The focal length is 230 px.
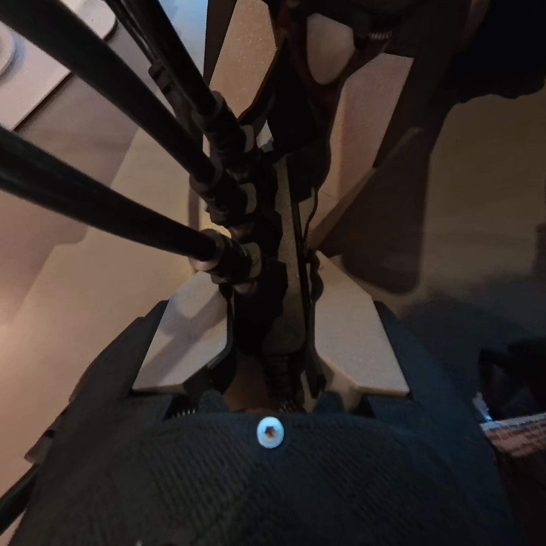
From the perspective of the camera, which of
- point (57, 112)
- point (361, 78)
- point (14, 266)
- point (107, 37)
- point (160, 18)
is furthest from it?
point (107, 37)

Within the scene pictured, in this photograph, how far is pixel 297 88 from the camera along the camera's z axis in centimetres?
14.2

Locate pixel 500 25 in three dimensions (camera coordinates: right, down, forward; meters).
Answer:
(0.171, -0.187, 0.172)

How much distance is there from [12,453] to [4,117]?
0.785ft

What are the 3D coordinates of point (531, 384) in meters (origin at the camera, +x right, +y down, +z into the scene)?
(0.150, 0.065, 0.133)

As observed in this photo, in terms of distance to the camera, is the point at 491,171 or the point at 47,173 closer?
the point at 47,173

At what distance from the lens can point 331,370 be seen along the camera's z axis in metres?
0.067

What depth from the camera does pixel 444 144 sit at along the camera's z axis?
0.575 feet

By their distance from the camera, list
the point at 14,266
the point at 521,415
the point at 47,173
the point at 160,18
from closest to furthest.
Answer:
1. the point at 47,173
2. the point at 160,18
3. the point at 521,415
4. the point at 14,266

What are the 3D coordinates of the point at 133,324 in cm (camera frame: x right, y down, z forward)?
(-4.9, 1.8, 8.1)

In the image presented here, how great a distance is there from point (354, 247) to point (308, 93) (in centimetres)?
10.2

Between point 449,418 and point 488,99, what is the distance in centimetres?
25.4

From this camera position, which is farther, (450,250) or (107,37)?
(107,37)

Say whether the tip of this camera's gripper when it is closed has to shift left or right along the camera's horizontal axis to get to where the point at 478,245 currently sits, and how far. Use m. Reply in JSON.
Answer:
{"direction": "right", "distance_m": 0.140}

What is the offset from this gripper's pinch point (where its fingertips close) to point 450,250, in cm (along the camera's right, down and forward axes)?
(12.0, 0.0, 0.2)

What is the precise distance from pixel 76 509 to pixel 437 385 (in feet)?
0.273

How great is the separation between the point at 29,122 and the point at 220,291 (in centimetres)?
23.3

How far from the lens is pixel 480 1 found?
0.407 ft

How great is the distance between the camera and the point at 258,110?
4.69 inches

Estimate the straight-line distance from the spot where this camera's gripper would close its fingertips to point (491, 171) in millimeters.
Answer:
174

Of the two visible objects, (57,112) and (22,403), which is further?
(57,112)

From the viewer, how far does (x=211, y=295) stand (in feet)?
0.310

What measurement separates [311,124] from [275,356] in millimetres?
157

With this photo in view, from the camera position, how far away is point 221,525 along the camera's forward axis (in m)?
0.038

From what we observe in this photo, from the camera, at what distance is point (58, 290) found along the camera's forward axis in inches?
5.93

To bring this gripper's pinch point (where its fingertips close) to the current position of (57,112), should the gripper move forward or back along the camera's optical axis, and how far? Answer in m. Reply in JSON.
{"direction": "forward", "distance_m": 0.034}

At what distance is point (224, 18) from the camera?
3.97 inches
